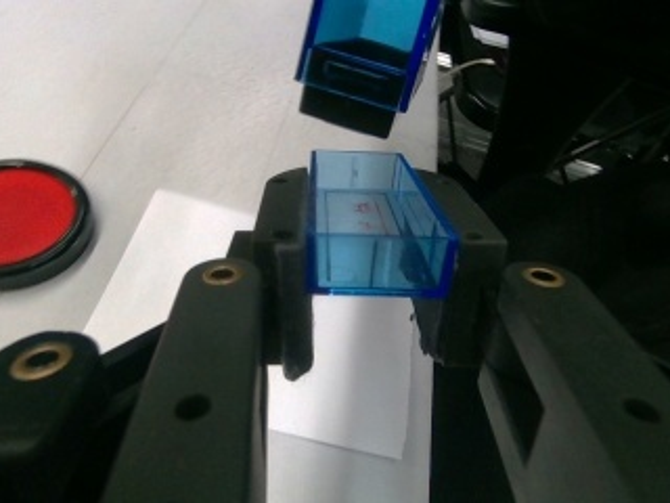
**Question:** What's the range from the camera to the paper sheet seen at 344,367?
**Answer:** about 213 mm

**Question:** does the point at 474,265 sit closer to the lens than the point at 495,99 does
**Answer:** yep

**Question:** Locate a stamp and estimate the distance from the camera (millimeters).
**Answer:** 369,53, 115 mm

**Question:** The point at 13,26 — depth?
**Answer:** about 292 mm

